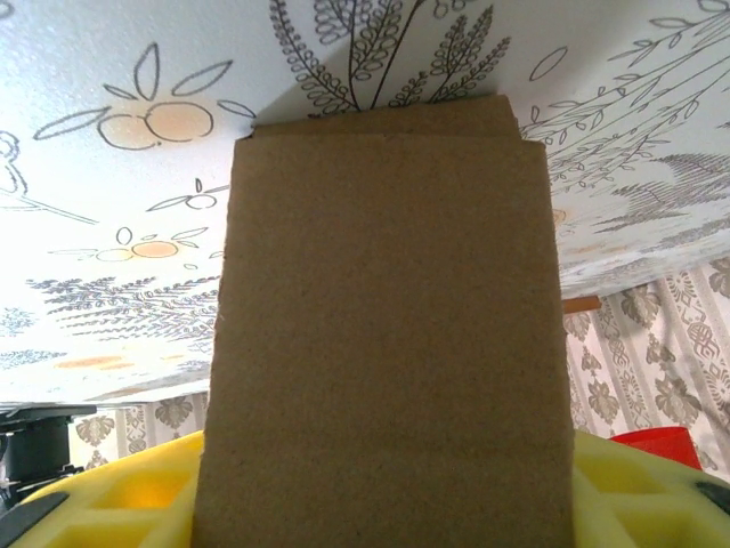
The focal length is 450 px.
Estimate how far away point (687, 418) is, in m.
0.572
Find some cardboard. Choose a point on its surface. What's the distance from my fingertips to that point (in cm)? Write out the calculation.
Where the fingertips would meet: pixel (377, 437), depth ≈ 9.4 cm
Cardboard: pixel (389, 410), depth ≈ 6.4 cm
Forward = object depth - fingertip depth = 6.4 - 9.4 = -3.0 cm
Right of the fingertips ≈ 0.1 cm
Down from the fingertips ≈ -1.5 cm
Straight-line distance = √(forward² + right² + down²) = √((-3.0)² + 0.1² + (-1.5)²) = 3.4 cm
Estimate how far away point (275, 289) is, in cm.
6.8
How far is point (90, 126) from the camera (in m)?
0.066
